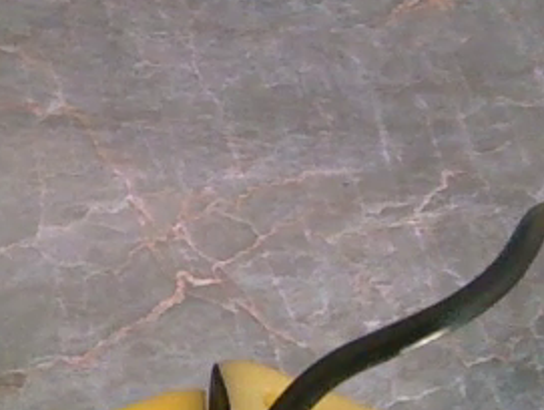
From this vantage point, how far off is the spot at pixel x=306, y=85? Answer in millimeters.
Around 273 mm
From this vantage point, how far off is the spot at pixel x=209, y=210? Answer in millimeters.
Around 253 mm
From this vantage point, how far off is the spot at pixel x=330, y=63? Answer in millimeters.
Around 278 mm
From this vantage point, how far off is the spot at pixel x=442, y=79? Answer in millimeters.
Around 297 mm
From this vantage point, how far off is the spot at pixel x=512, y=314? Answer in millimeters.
Around 295 mm
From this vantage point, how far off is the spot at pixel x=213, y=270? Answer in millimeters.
Around 251 mm
